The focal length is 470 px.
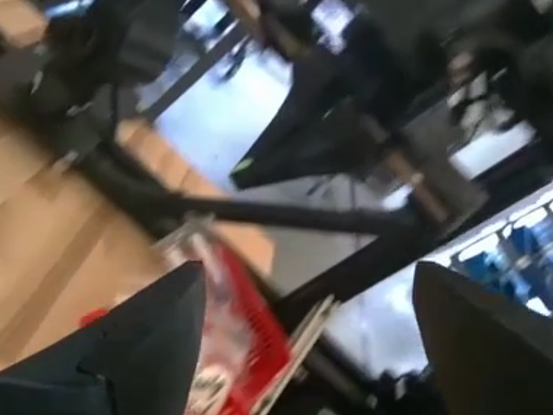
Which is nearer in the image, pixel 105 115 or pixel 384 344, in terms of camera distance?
pixel 105 115

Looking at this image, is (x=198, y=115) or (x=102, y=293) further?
(x=198, y=115)

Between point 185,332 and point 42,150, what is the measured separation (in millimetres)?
461

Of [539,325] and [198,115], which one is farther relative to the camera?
[198,115]

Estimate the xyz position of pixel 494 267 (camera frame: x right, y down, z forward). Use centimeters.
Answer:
(219.1, 59.9, 474.8)

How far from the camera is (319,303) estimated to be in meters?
0.558

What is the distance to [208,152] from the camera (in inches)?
103.90

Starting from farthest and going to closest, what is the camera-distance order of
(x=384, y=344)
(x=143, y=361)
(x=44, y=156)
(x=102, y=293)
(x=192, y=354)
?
(x=384, y=344) > (x=44, y=156) > (x=102, y=293) > (x=192, y=354) > (x=143, y=361)

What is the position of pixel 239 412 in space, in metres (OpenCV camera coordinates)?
(-0.032, 0.178, 0.412)

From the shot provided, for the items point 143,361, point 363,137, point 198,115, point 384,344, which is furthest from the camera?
point 384,344

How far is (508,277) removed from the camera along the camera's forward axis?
470.1 cm

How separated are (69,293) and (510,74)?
0.377 meters

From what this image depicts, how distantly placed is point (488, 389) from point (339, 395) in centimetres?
60.9

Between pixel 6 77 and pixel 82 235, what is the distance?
0.171 metres

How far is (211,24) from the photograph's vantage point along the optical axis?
2.748 metres

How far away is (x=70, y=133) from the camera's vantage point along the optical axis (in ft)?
1.587

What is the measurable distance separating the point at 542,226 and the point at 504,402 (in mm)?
5216

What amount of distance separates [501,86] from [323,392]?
491mm

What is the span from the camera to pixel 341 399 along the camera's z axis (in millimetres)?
645

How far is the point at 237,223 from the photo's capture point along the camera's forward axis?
0.511 meters

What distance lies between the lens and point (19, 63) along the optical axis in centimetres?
47.9

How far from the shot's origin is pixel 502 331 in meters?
0.073

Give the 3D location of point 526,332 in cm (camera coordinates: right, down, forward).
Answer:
(3.7, 1.9, 7.0)
